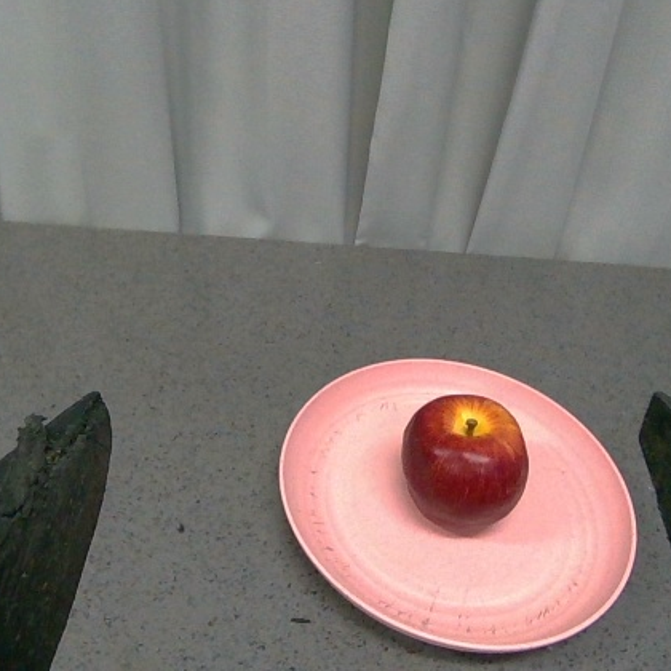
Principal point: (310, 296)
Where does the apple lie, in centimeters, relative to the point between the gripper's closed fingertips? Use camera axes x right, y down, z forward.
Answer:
(7.8, 7.1, 26.9)
